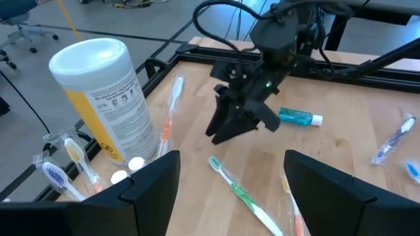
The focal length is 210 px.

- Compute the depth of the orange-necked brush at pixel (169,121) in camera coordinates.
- 34.4 cm
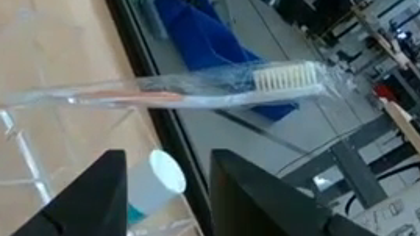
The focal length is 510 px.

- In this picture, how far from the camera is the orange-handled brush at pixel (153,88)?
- 26.5 cm
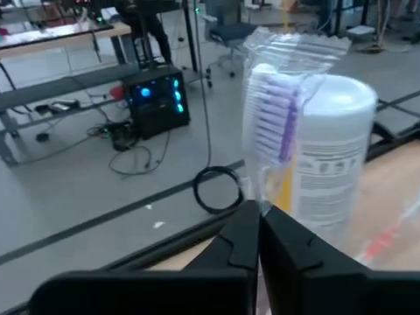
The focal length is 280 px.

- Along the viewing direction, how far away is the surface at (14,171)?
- 232.9 cm
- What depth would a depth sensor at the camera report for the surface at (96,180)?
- 205.7 cm
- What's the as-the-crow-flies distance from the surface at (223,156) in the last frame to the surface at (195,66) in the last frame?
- 161.1 cm
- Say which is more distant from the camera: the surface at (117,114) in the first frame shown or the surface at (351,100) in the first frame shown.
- the surface at (351,100) in the first frame shown
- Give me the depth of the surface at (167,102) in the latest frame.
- 242.9 cm
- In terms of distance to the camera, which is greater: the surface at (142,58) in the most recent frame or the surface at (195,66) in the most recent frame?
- the surface at (195,66) in the most recent frame
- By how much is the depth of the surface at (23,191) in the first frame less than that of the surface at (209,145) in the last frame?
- 91.5 cm
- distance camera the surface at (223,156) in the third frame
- 208.6 cm
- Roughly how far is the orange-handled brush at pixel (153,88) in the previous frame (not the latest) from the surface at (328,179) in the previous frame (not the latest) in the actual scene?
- 287.1 cm
